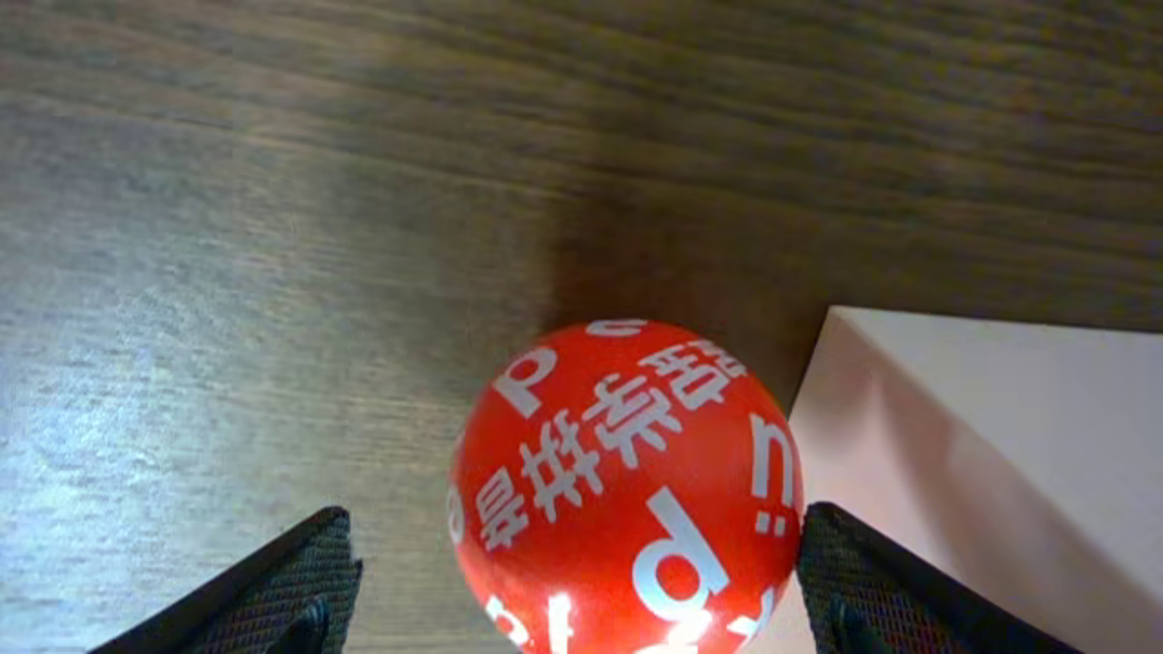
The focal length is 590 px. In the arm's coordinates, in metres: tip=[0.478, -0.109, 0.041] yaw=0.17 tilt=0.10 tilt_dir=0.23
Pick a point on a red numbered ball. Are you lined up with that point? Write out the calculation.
Red numbered ball: pixel (627, 489)
Where the gripper would land: (577, 537)
Gap right in the image ≈ 0.006 m
Gap up in the image ≈ 0.017 m
Image right, in the arm's axes = (cos(yaw), sin(yaw)) = (cos(0.17), sin(0.17)) = (0.986, 0.169)
Image up, in the arm's axes = (-sin(yaw), cos(yaw)) = (-0.169, 0.986)
Move = gap right × image right + gap up × image up = 0.006 × (0.986, 0.169) + 0.017 × (-0.169, 0.986) = (0.003, 0.018) m
Goal = tip + move = (0.478, -0.109) + (0.003, 0.018) = (0.481, -0.091) m
Length of the move = √(0.003² + 0.018²) = 0.018 m
Lined up (within 0.02 m)? 0.018 < 0.02, so yes
